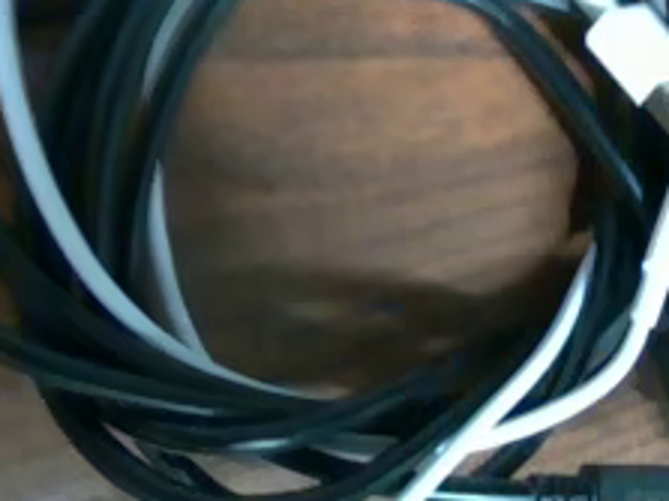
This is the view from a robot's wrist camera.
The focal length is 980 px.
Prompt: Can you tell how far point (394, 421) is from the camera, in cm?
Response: 14.9 centimeters

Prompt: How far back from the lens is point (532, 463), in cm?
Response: 17.1 centimeters

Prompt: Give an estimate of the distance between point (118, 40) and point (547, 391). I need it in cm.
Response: 8.5 centimeters

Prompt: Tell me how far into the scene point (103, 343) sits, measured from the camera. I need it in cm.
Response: 13.3 centimeters

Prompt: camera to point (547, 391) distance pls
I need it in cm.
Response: 15.9 centimeters

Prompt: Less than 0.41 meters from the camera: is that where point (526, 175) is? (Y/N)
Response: Y

